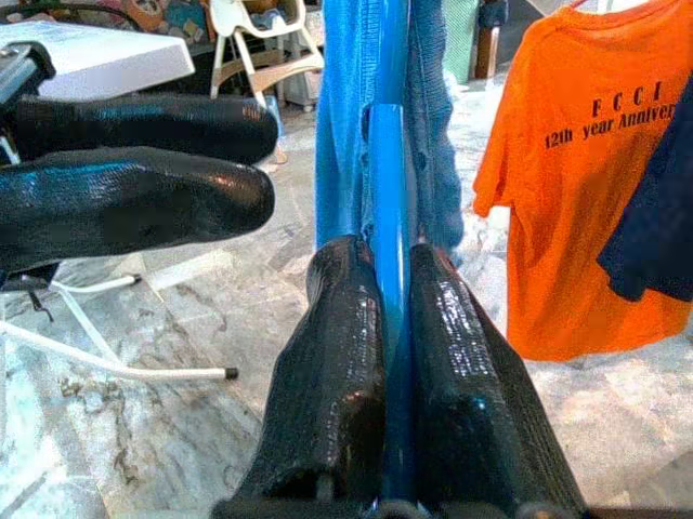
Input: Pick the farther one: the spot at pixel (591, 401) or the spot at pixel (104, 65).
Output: Probably the spot at pixel (591, 401).
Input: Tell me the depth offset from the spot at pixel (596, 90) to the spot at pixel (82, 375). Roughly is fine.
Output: Around 444 mm deeper.
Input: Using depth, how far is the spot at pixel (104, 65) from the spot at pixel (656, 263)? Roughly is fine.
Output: Somewhere around 749 mm.
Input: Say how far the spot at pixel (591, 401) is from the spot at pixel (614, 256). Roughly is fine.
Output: It comes to 400 mm.
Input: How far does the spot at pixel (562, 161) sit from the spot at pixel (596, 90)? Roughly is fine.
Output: Approximately 107 mm.
